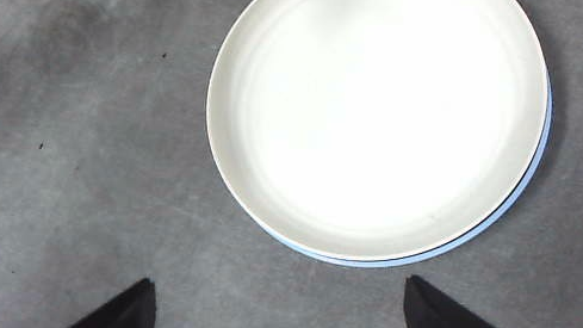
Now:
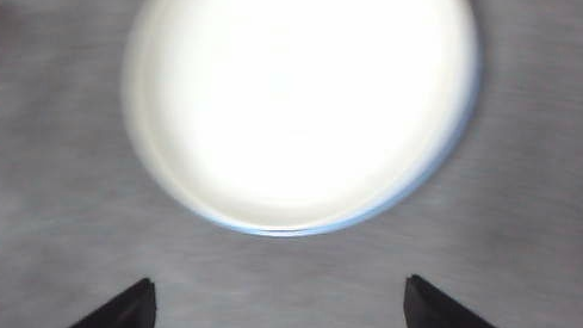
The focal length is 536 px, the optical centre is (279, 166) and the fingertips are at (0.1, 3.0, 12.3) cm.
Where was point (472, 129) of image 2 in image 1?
[541, 181]
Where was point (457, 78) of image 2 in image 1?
[530, 128]
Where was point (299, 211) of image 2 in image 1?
[356, 241]
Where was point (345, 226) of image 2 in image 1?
[402, 262]
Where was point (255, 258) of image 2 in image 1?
[307, 281]
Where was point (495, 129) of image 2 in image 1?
[564, 183]
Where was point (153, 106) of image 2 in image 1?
[226, 119]
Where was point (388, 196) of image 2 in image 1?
[451, 236]
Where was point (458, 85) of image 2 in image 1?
[531, 135]
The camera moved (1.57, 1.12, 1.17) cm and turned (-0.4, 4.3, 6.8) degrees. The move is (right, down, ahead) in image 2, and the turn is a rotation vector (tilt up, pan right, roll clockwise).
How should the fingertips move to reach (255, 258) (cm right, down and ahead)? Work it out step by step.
In image 1: (307, 281)
Lens distortion: small
Without the rotation = (307, 281) rotated by (0.4, -4.3, -6.8) degrees = (280, 275)
Disparity in x = 280 - 255 = 25 px
Pixels from centre = 280 - 279 = 1 px
Depth = (focal length * move right - pixels from centre * move ahead) / disparity = (536 * 1.57 - 1 * 1.17) / 25 = (841.52 - 1.17) / 25 = 840.35 / 25 = 33.6 cm
Right of the camera = (x - centre x) * depth / focal length = (255 - 279) * 33.6 / 536 = -1.5 cm
Down from the camera = (y - centre y) * depth / focal length = (258 - 166) * 33.6 / 536 = 5.8 cm
Offset = (right, down, depth) - fingertips = (-1.5, 5.8, 33.6) - (0.1, 3.0, 12.3) = (-1.6, 2.8, 21.3) cm
If I closed now, would that point be between the fingertips? no
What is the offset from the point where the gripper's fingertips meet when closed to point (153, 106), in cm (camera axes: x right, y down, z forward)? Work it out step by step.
In image 1: (226, 119)
Lens distortion: small
Without the rotation = (226, 119) rotated by (0.4, -4.3, -6.8) degrees = (180, 124)
Disparity in x = 180 - 153 = 27 px
Pixels from centre = 180 - 279 = -99 px
Depth = (focal length * move right - pixels from centre * move ahead) / disparity = (536 * 1.57 - (-99) * 1.17) / 27 = (841.52 - (-115.83)) / 27 = 957.35 / 27 = 35.5 cm
Right of the camera = (x - centre x) * depth / focal length = (153 - 279) * 35.5 / 536 = -8.3 cm
Down from the camera = (y - centre y) * depth / focal length = (106 - 166) * 35.5 / 536 = -4.0 cm
Offset = (right, down, depth) - fingertips = (-8.3, -4.0, 35.5) - (0.1, 3.0, 12.3) = (-8.4, -7.0, 23.2) cm
If I closed now, would that point be between the fingertips? no
